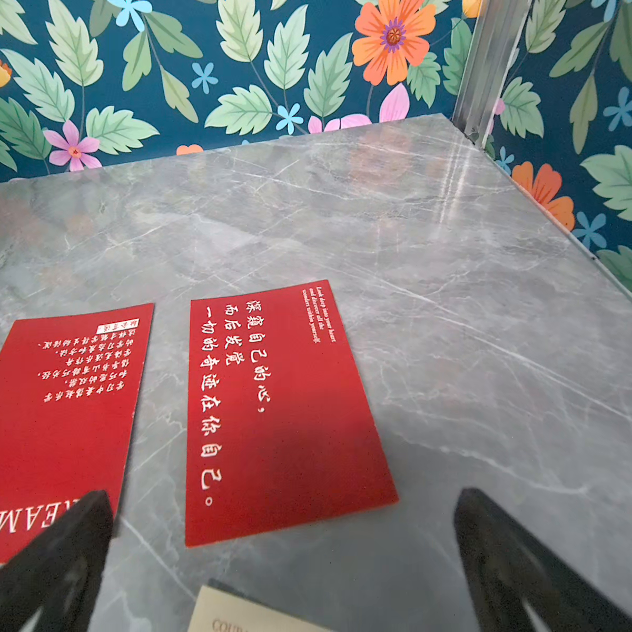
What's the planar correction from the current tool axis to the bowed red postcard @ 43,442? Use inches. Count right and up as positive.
(-5.0, -2.5)
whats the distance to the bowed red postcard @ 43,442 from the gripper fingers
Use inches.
6.5
